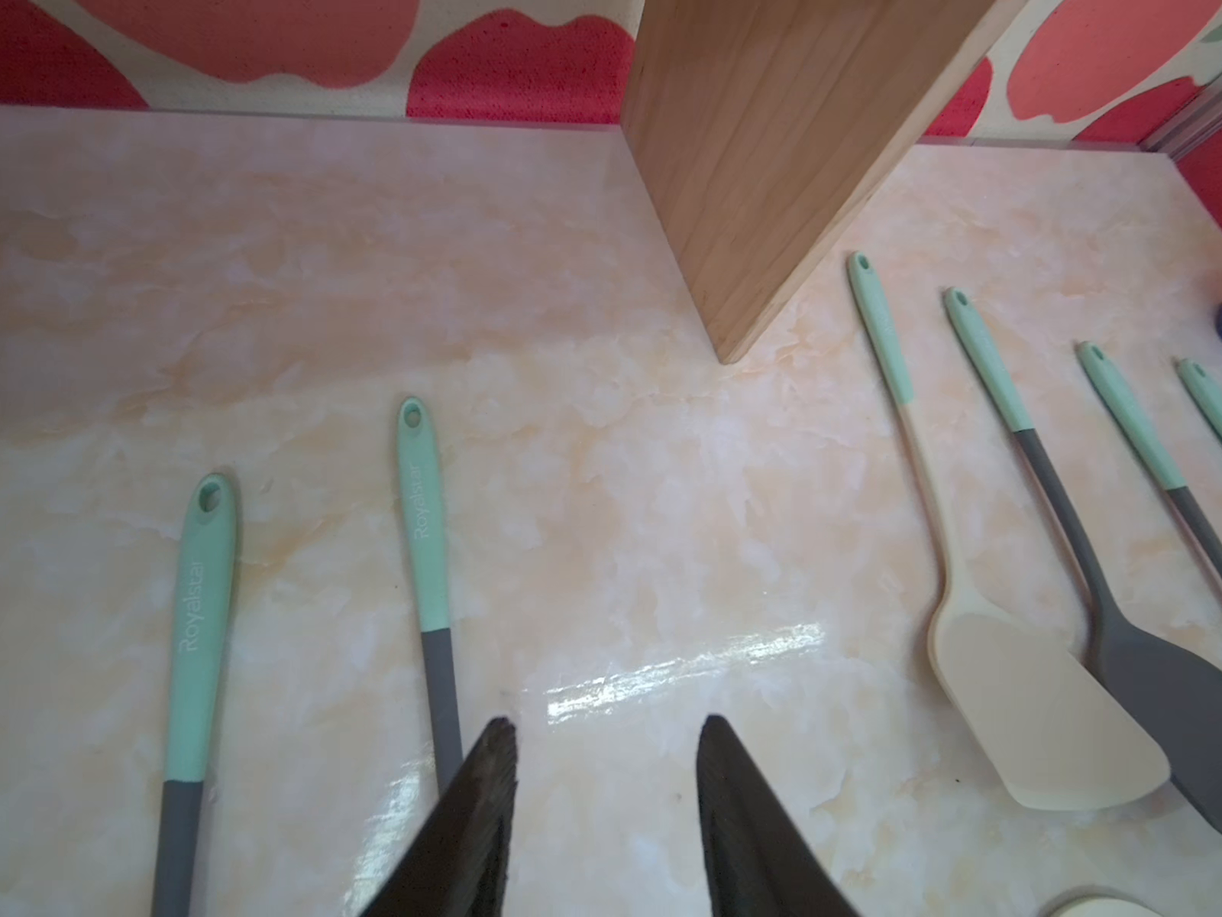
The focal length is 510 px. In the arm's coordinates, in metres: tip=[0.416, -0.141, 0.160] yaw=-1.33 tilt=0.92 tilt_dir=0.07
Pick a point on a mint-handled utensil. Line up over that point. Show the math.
Mint-handled utensil: pixel (1193, 711)
Going straight down, the gripper lands at: (538, 716)
Offset right in the picture ≈ 0.344 m
Offset up in the picture ≈ 0.000 m
Picture right, in the arm's axes = (cos(yaw), sin(yaw)) = (cos(-1.33), sin(-1.33)) = (0.238, -0.971)
Picture up, in the arm's axes = (-sin(yaw), cos(yaw)) = (0.971, 0.238)
Move = offset right · picture right + offset up · picture up = 0.344 · (0.238, -0.971) + 0.000 · (0.971, 0.238) = (0.082, -0.334) m
Goal = tip + move = (0.416, -0.141) + (0.082, -0.334) = (0.498, -0.475) m
Length of the move = √(0.082² + (-0.334)²) = 0.344 m
Lined up already (within 0.02 m)? 0.344 ≥ 0.02, so no
